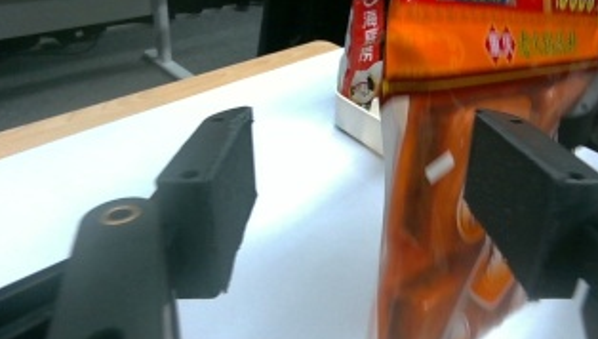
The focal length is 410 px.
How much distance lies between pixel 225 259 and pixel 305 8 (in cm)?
160.7

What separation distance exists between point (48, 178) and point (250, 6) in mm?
2580

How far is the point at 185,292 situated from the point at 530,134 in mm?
82

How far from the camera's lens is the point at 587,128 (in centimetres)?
18.1

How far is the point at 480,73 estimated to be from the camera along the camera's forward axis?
13.8 cm

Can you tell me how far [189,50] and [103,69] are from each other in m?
0.422

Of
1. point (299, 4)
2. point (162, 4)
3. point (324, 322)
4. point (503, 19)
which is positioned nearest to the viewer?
point (503, 19)

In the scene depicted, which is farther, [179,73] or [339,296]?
[179,73]

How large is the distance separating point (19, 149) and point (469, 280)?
1.481 ft

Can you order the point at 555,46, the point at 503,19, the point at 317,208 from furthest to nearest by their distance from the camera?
1. the point at 317,208
2. the point at 555,46
3. the point at 503,19

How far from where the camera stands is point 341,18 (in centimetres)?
152.4

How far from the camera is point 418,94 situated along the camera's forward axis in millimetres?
125

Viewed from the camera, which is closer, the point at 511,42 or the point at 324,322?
the point at 511,42

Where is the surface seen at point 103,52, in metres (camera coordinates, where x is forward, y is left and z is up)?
(2.032, 0.922, 0.559)

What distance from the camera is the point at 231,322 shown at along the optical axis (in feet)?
1.000

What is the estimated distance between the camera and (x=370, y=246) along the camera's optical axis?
37.3 centimetres

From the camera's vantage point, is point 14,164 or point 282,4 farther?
point 282,4

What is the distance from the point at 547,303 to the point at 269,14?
150.0cm

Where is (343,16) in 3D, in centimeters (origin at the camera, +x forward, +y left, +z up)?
(151.6, -16.9, 57.2)

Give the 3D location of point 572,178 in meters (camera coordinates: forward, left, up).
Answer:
(0.073, -0.051, -0.002)

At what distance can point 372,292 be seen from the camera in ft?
1.096

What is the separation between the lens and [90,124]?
0.490m

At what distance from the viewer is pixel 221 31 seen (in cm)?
237.6
